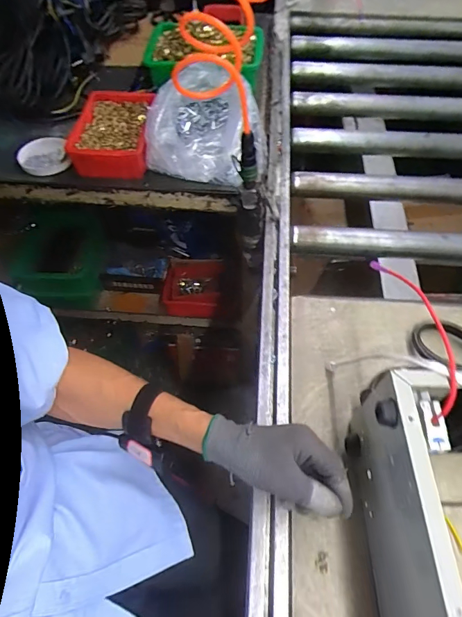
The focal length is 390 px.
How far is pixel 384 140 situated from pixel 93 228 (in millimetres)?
779

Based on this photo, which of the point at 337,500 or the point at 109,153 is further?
the point at 109,153

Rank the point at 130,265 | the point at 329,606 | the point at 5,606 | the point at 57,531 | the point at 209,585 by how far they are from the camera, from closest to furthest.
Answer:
1. the point at 5,606
2. the point at 329,606
3. the point at 57,531
4. the point at 209,585
5. the point at 130,265

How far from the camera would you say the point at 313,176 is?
0.763 metres

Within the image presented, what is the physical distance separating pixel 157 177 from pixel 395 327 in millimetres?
487

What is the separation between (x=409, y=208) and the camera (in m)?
1.277

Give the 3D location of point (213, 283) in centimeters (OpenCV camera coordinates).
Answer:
(-4.7, -6.7, 102.7)

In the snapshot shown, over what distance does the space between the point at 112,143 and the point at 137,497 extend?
591 millimetres

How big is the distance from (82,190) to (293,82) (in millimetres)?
634

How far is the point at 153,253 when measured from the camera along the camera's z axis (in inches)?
41.04

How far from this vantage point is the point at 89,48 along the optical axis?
2.724 ft

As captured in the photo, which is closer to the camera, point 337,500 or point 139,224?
point 337,500

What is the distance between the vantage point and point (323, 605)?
1.254ft

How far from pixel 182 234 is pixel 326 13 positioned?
0.787 meters

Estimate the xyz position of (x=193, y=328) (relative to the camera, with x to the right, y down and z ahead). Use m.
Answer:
(-0.102, 0.055, 1.056)

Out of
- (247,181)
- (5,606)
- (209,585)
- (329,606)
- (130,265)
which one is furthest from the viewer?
(130,265)

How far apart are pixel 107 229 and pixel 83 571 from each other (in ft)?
2.830

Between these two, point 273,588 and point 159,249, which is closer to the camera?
point 273,588

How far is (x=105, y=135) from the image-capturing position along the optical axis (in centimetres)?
72.7

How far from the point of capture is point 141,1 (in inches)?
41.42

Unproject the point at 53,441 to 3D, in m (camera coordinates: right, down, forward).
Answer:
(-0.232, 0.174, 0.510)

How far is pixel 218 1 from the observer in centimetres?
98.2

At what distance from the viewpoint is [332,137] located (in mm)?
854
